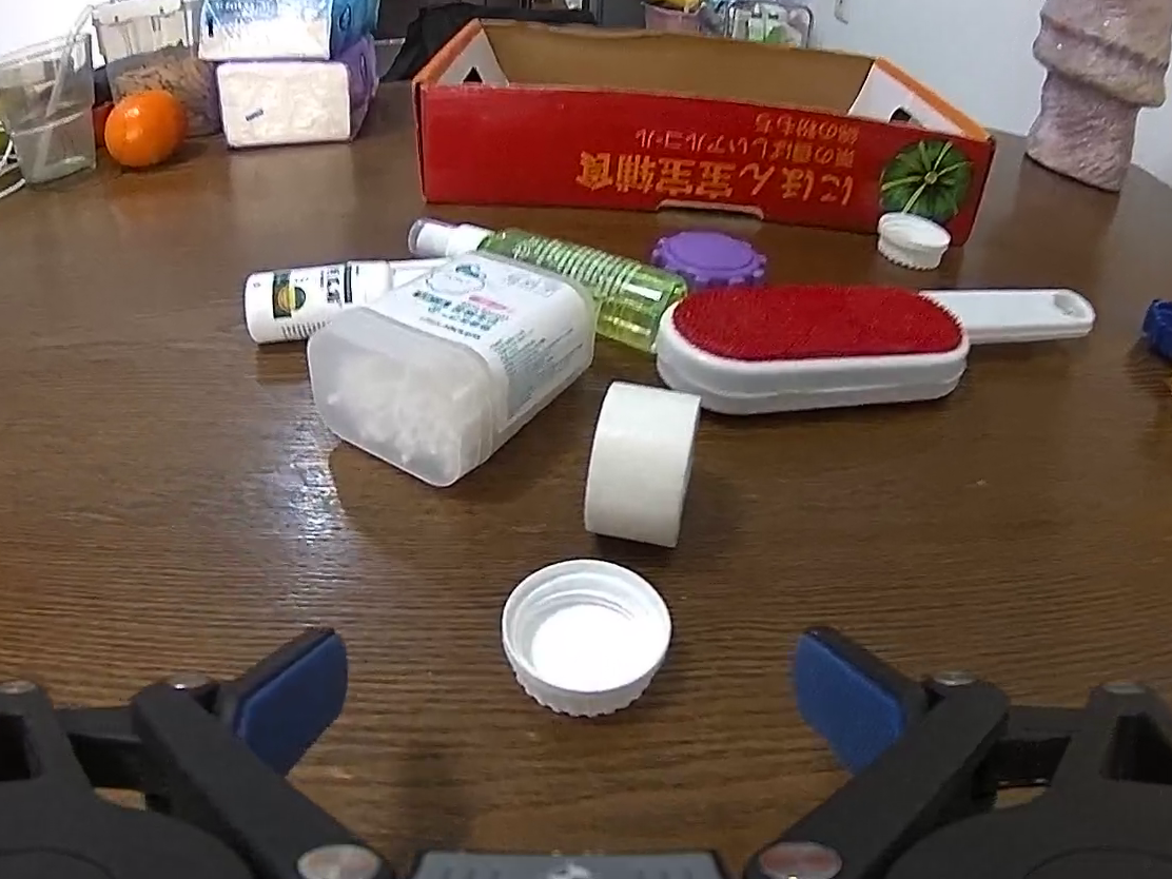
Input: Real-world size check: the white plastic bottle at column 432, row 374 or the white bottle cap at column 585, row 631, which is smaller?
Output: white bottle cap
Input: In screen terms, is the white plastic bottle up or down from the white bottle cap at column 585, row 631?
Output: up
